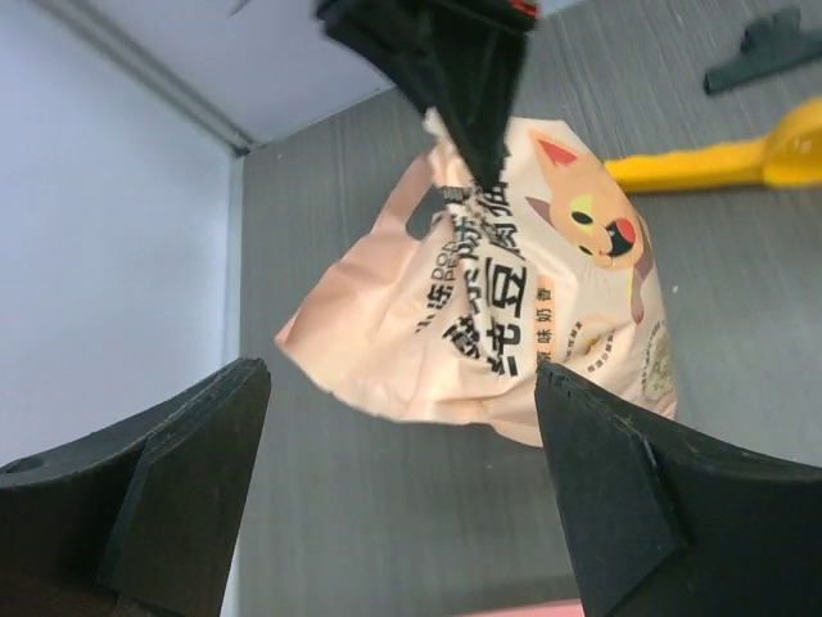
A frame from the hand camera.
How far laterally do the gripper fingers have to travel to be aligned with the bag at pixel column 532, row 270? Answer in a sentence.
Answer: Measured left/right from the fingertips, the bag at pixel column 532, row 270 sits 6.8 cm right.
Is the gap between the fingertips and the black clip at pixel column 777, row 45 smaller than 110 cm? (Y/N)
Answer: Y
If the hand keeps moving straight where it points, how far until the fingertips are level with the bag at pixel column 532, row 270? Answer in a sentence.
Answer: The along-axis distance from the fingertips to the bag at pixel column 532, row 270 works out to 10.4 cm.
